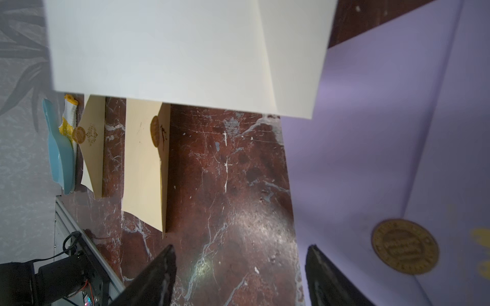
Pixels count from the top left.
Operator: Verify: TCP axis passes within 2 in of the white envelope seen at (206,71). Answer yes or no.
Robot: No
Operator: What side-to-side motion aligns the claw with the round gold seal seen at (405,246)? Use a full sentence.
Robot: The lateral move that lines the hand up with the round gold seal seen at (405,246) is 8.6 cm right.
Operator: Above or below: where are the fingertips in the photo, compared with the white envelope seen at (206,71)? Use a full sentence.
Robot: The fingertips appear below the white envelope seen at (206,71) in the photo.
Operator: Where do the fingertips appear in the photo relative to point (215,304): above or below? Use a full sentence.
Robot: The fingertips appear above point (215,304) in the photo.
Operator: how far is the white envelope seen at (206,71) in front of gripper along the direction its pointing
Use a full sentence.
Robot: The forward offset of the white envelope seen at (206,71) from the gripper's fingertips along the tool axis is 0.8 cm.
